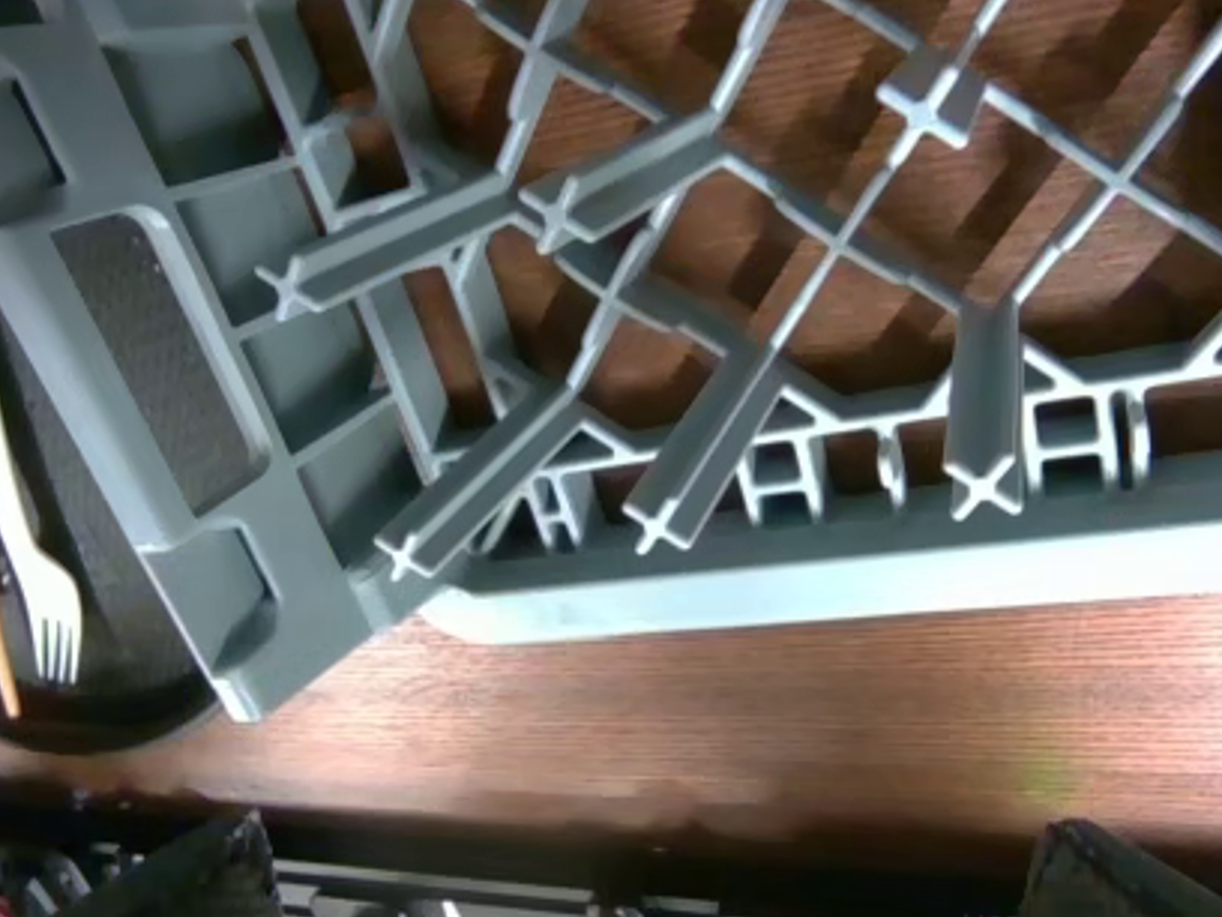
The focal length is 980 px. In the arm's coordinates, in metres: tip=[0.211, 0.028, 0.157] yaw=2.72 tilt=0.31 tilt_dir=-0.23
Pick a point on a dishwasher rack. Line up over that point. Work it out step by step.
Dishwasher rack: at (693, 424)
Spot straight below the gripper: (863, 349)
Error right in the image ≈ -0.025 m
Error up in the image ≈ 0.001 m
Image right, in the arm's axes = (cos(yaw), sin(yaw)) = (cos(2.72), sin(2.72)) = (-0.912, 0.409)
Image up, in the arm's axes = (-sin(yaw), cos(yaw)) = (-0.409, -0.912)
Move = error right * image right + error up * image up = -0.025 * (-0.912, 0.409) + 0.001 * (-0.409, -0.912) = (0.022, -0.011) m
New position = tip + move = (0.211, 0.028) + (0.022, -0.011) = (0.233, 0.017) m
Distance to move = sqrt(0.022^2 + (-0.011)^2) = 0.025 m
Lined up before the move (within 0.02 m)? 0.025 >= 0.02, so no
